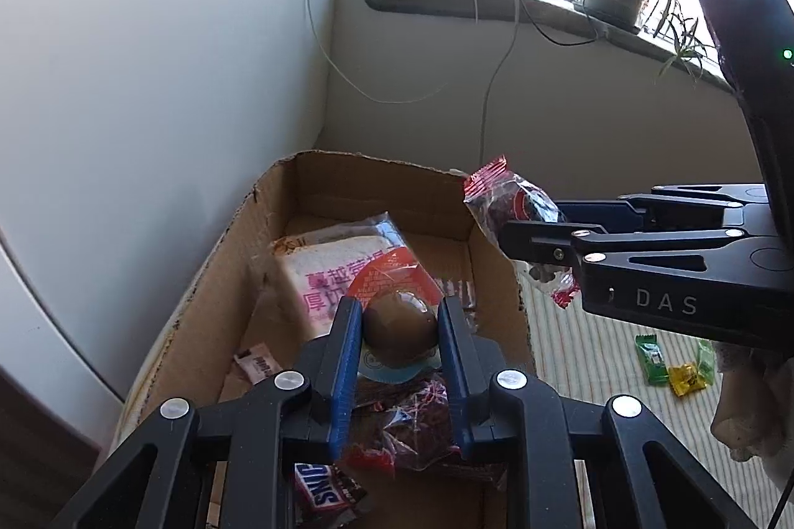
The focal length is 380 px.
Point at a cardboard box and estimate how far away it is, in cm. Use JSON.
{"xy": [423, 518], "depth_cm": 14.8}
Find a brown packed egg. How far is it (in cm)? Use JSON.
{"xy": [398, 322], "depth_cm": 11.3}
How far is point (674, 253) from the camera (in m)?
0.094
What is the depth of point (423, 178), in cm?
29.9
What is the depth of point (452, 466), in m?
0.149
